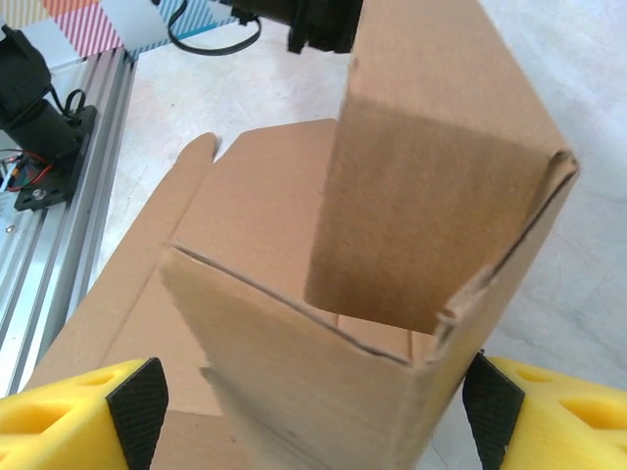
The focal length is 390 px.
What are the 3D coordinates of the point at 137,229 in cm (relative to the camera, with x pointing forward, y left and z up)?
(37.8, 16.9, 0.7)

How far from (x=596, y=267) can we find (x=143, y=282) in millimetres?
349

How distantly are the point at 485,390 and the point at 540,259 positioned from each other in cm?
23.1

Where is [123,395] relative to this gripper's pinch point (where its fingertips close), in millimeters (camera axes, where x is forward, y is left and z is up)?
(-16, 39, 3)

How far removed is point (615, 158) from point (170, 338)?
1.268 feet

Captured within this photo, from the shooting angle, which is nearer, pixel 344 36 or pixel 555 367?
pixel 555 367

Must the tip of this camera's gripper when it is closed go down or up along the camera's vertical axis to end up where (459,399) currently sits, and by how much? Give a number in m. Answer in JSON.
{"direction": "down", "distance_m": 0.065}

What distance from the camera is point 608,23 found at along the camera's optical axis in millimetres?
426

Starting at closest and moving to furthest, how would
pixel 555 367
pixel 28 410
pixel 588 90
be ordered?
pixel 28 410 → pixel 555 367 → pixel 588 90

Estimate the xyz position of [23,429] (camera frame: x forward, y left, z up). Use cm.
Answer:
(6.9, 5.1, -3.5)

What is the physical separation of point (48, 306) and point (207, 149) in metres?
0.224

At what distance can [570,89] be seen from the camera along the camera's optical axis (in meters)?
0.376

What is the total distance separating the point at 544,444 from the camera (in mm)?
65

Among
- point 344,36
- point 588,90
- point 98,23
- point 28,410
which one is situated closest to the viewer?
point 28,410

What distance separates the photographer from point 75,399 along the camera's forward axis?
0.229 ft

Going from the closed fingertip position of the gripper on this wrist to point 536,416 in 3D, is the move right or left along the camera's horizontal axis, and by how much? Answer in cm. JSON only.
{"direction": "right", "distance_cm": 3.8}

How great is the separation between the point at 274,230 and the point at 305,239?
0.100 feet

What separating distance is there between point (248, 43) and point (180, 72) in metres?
0.114

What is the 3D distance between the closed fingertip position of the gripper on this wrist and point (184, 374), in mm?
209

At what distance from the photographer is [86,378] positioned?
0.260ft

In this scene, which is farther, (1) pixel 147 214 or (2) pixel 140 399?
(1) pixel 147 214

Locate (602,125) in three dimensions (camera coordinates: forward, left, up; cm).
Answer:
(33.9, -26.1, 9.8)

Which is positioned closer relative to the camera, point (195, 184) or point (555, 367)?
point (555, 367)

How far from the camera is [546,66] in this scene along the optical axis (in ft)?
1.332

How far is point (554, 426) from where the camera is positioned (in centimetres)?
6.2

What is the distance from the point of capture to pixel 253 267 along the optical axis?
0.313 metres

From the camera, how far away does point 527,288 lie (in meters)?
0.265
